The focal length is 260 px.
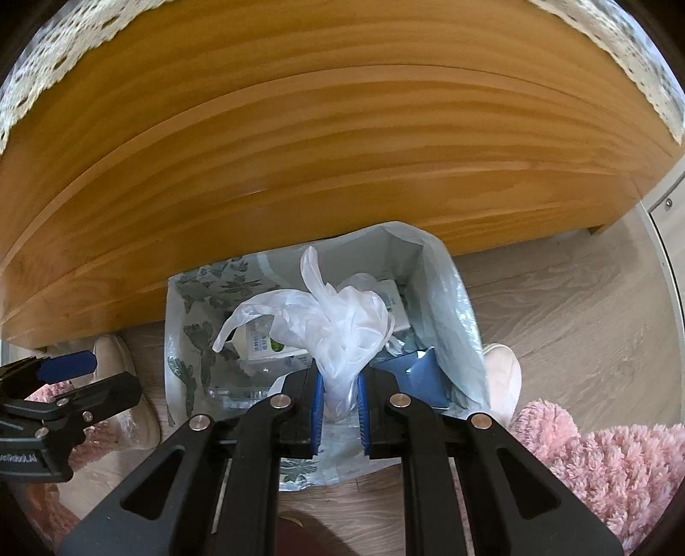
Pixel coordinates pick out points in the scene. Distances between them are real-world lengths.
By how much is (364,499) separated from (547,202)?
482mm

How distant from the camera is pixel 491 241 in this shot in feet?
1.059

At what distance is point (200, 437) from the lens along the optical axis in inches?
2.27

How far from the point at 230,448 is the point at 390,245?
0.693 ft

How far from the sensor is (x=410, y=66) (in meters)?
0.090

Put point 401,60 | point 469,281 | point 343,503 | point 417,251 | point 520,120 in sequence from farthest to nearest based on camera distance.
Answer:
point 469,281, point 343,503, point 417,251, point 520,120, point 401,60

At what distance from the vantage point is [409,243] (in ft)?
0.756

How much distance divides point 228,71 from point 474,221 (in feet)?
0.856

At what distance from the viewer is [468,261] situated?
413mm

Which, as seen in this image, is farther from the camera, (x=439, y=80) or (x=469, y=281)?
(x=469, y=281)

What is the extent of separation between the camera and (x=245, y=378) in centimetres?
30.6

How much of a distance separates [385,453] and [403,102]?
154 mm

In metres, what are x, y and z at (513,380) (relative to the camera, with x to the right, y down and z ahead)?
(0.244, 0.137, 0.297)

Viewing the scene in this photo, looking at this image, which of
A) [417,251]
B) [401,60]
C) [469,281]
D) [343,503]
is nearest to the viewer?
[401,60]

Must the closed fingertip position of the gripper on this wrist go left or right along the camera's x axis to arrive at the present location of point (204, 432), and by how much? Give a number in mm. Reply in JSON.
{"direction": "left", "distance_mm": 41}

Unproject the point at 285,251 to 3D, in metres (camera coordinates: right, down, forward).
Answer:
(-0.047, -0.028, 0.222)

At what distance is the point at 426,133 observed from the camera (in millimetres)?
134

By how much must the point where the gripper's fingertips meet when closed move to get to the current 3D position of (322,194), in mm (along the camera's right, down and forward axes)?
(-14, -98, 45)

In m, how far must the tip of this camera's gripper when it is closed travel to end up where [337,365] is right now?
0.035

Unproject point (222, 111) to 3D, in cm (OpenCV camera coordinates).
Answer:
(-5.6, -8.1, 9.6)

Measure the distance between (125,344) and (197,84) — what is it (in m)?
0.539

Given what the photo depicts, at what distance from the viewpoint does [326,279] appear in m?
0.277

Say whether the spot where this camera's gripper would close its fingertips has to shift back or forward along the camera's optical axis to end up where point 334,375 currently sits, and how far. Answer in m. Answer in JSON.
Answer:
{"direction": "back", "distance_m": 0.035}

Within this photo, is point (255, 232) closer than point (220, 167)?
No

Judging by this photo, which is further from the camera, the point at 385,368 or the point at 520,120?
the point at 385,368

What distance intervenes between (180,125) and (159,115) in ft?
0.042

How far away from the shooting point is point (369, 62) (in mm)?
87
